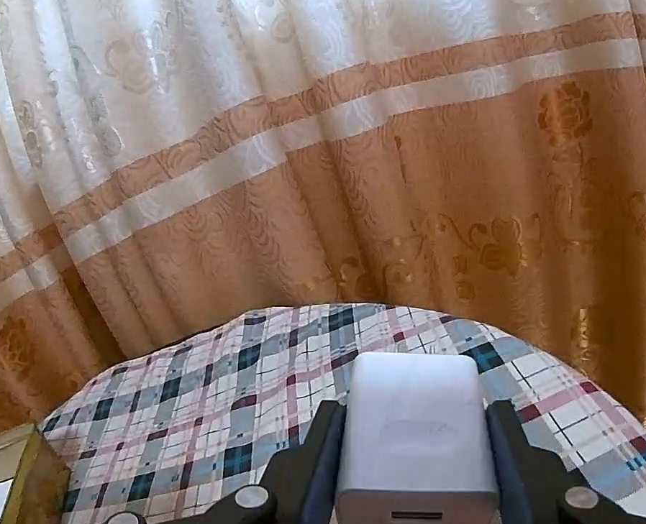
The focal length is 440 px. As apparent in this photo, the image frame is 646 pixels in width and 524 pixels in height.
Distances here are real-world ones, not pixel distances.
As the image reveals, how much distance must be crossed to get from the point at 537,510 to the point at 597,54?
1.700ft

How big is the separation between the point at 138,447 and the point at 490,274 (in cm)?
45.6

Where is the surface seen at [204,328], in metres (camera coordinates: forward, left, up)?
(0.472, 0.132, -0.071)

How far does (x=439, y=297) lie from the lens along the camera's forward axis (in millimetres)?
518

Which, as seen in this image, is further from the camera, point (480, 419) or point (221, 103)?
point (221, 103)

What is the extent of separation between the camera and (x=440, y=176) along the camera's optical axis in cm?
50.4

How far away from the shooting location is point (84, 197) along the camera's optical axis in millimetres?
439

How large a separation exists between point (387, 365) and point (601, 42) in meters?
0.476

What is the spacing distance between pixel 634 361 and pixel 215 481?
1.967 ft

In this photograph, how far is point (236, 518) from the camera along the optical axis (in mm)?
70

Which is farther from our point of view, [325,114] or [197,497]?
[325,114]

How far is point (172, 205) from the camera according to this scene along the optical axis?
1.421 ft

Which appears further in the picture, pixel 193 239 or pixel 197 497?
pixel 193 239

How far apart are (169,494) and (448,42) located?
1.612 feet

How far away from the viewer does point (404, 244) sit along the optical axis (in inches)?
18.16

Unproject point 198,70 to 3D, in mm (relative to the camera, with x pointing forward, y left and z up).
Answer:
(375, 122, 177)

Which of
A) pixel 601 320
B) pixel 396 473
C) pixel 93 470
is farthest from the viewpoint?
pixel 601 320

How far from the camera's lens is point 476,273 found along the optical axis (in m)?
0.548

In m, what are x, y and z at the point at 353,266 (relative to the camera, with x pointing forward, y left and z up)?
(0.488, -0.034, -0.005)

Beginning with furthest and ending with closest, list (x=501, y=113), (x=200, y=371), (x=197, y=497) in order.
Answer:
(x=501, y=113), (x=200, y=371), (x=197, y=497)

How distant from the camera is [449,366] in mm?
122

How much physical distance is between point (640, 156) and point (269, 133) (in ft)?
1.359

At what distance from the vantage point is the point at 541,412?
0.186m
